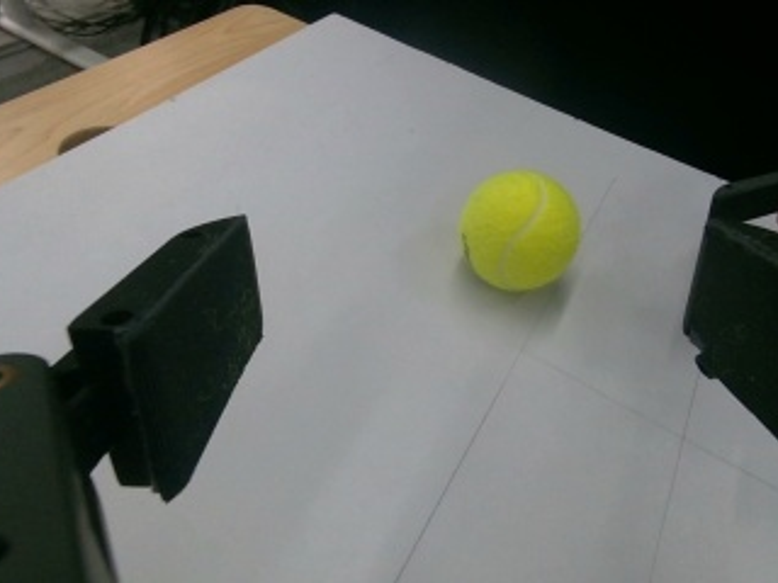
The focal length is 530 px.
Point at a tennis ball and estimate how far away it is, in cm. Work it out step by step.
Pixel: (521, 214)
Opposite edges: (460, 230), (579, 230)
Size in pixels = 579 - 460 = 119 px
Real size: about 6.3 cm
Depth = focal length * real size / size in pixels = 530 * 6.3 / 119 = 28.1 cm
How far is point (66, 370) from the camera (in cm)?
7.0
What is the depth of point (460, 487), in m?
0.233
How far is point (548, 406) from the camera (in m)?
0.267
